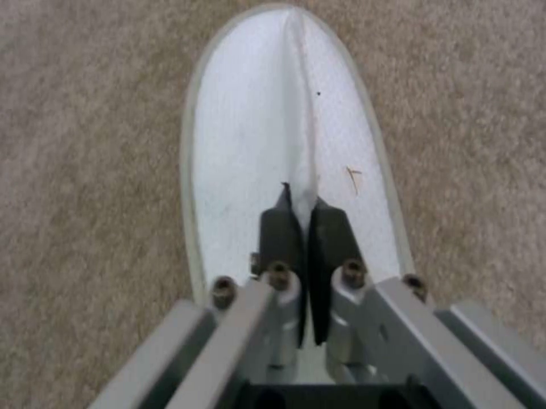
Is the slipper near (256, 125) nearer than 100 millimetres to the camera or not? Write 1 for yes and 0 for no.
0

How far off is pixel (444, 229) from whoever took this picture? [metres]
0.140 metres

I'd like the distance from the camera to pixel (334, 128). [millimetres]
161 millimetres

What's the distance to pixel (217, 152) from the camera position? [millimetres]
171 millimetres

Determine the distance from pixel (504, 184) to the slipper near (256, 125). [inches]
5.4 inches

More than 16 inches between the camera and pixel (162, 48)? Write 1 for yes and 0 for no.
0

